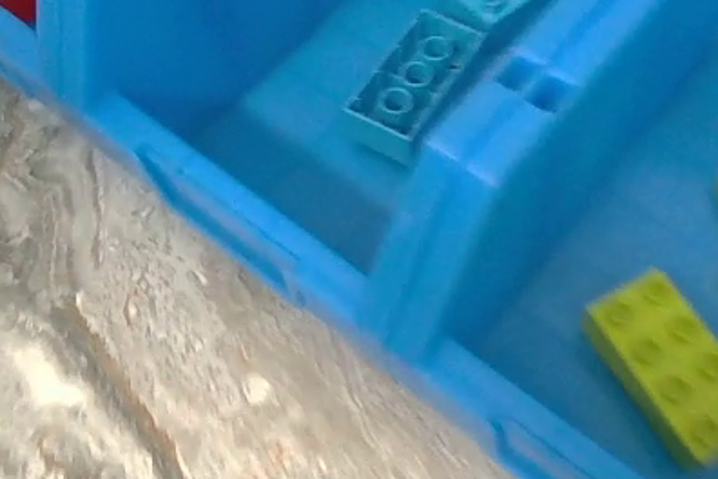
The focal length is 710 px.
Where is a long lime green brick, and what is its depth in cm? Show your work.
Position in the image: (704, 407)
Edges: (635, 400), (716, 339)
Apparent size = √((716 - 635)² + (400 - 339)²) = 101 px
Actual size ≈ 3.5 cm
Distance = focal length · actual size / apparent size = 710 · 3.5 / 101 = 24.6 cm
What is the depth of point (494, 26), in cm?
31.1
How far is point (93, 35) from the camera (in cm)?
23.7
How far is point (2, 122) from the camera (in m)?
0.320
